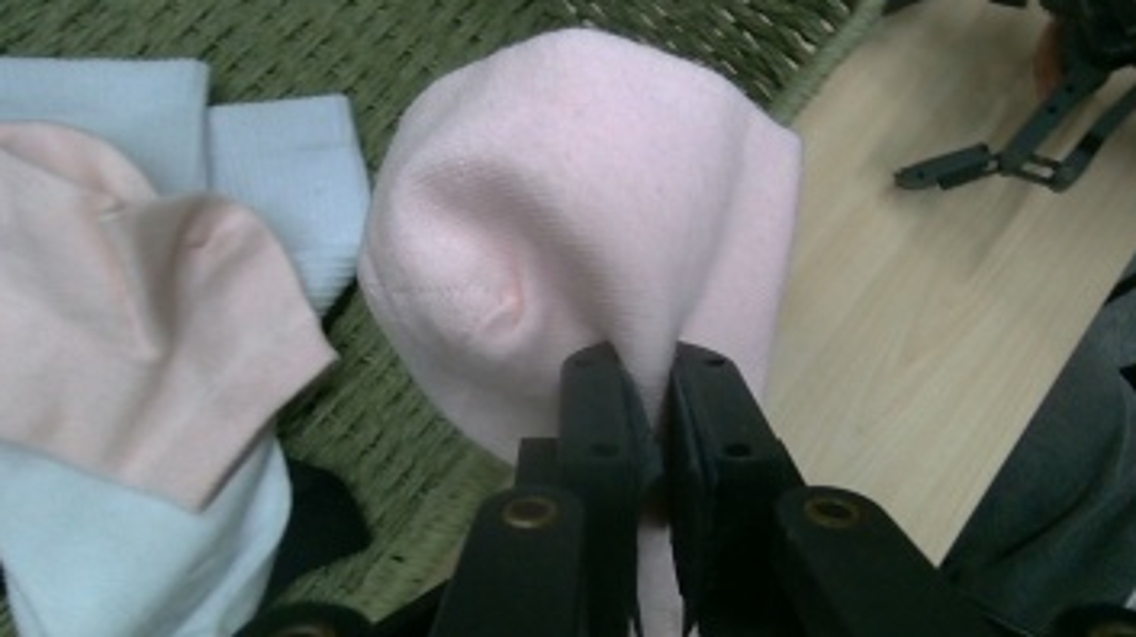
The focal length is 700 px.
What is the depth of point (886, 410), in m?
0.32
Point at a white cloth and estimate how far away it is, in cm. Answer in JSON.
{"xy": [136, 574], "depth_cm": 20.1}
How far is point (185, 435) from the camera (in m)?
0.21
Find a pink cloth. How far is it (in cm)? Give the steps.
Location: (133, 342)
Endpoints: (64, 462), (161, 200)
Size in the image = sqrt((161 - 64)^2 + (462 - 200)^2) = 279 px
Actual size: about 8.2 cm
Distance from the camera = focal length * actual size / size in the image = 700 * 8.2 / 279 = 20.6 cm
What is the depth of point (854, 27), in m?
0.20
